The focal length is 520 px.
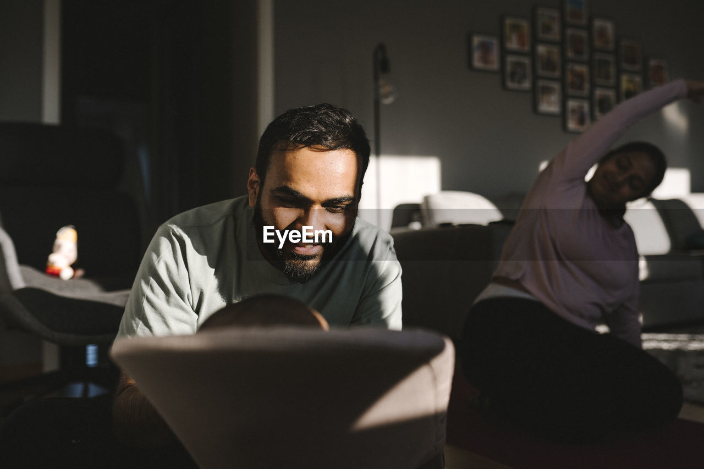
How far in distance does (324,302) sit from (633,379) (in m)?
0.98

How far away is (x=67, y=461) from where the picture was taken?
66 centimetres

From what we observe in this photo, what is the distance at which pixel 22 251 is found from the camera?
179 cm

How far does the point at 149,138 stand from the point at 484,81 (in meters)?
3.75

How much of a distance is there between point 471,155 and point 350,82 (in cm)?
95

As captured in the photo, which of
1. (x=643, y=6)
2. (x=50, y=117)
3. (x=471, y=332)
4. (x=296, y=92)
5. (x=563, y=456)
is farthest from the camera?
(x=643, y=6)

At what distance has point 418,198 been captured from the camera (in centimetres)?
320

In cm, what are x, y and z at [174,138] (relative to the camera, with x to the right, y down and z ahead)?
(-126, -68, 367)

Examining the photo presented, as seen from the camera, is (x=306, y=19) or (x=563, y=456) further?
(x=306, y=19)

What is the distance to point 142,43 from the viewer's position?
4.95m

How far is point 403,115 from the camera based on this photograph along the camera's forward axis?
321 centimetres

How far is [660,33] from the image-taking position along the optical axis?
4020 millimetres

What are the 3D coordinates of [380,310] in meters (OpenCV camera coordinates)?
(0.03, 0.09, 0.61)

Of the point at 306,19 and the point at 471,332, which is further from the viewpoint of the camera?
the point at 306,19

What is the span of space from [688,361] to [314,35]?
2.43 m

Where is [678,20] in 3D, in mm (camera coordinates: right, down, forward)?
(2578, -1691, 4082)

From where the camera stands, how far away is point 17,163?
5.74ft

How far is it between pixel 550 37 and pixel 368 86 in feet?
5.07

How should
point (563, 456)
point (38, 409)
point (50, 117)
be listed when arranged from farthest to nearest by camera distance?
point (50, 117) > point (563, 456) > point (38, 409)

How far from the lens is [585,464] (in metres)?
1.05

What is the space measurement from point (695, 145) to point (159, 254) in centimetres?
459

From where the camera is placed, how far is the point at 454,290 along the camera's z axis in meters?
1.38

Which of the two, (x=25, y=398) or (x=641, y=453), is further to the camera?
(x=25, y=398)
